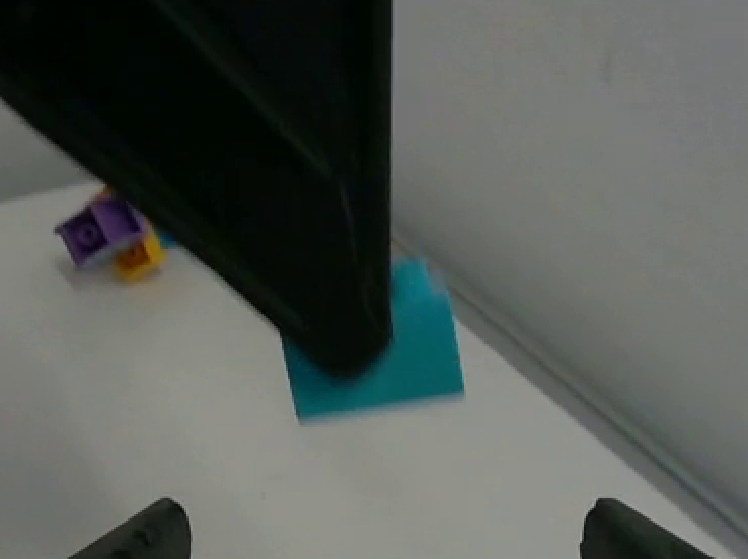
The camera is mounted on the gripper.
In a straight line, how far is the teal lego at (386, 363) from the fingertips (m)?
Around 0.030 m, I'd say.
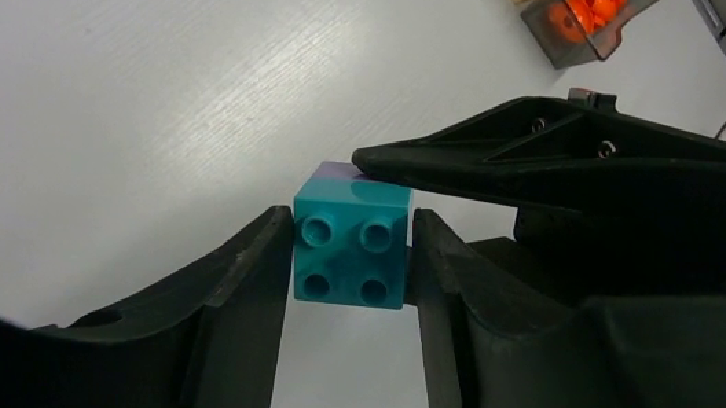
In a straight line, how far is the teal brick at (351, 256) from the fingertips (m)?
Around 0.010 m, I'd say.
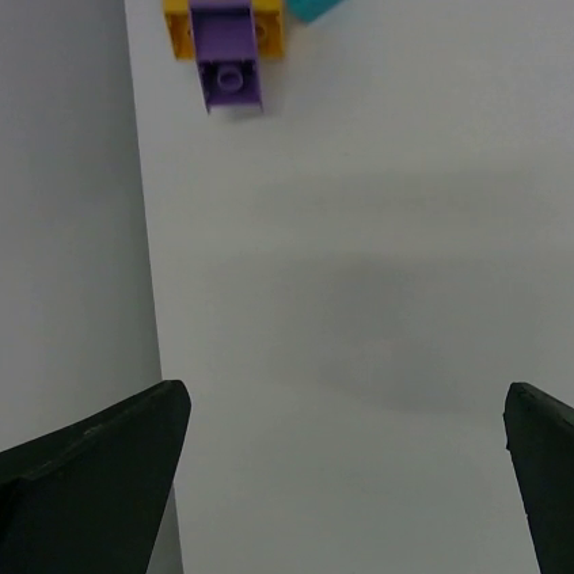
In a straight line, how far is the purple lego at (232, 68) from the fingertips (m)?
Around 0.212 m, I'd say.
